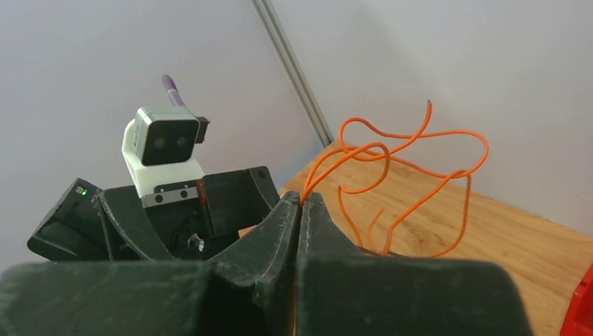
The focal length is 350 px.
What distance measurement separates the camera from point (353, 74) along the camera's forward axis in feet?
2.463

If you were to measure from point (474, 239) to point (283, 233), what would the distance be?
62.9 cm

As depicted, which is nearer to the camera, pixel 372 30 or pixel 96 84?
pixel 372 30

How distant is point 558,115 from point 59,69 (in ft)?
2.714

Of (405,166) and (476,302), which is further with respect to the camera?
(405,166)

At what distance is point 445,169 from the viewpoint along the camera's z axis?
72.1 cm

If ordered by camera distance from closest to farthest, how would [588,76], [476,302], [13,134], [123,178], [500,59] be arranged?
[476,302] → [588,76] → [500,59] → [13,134] → [123,178]

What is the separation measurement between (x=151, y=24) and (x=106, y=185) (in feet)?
1.158

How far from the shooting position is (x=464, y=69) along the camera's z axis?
0.519 meters

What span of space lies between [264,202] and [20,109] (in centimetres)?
60.9

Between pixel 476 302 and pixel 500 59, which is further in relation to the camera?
pixel 500 59

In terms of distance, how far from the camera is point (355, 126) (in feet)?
2.952

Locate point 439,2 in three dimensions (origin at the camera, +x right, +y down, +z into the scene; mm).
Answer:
(202, -234, 477)

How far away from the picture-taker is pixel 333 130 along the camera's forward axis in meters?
1.016

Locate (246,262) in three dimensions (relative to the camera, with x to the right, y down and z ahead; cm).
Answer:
(-1.0, 2.0, 7.6)

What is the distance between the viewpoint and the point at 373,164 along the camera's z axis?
2.899 feet

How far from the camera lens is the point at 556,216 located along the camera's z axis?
0.570 m

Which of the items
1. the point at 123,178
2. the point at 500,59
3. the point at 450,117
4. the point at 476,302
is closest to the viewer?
the point at 476,302

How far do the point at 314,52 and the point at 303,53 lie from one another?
0.167ft

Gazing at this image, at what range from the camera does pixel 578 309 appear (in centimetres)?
42.9

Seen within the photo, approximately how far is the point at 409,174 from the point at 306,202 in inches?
28.64

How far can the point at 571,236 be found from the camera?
55.2cm

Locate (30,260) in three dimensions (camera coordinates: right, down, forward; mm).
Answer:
(-538, 186, 739)
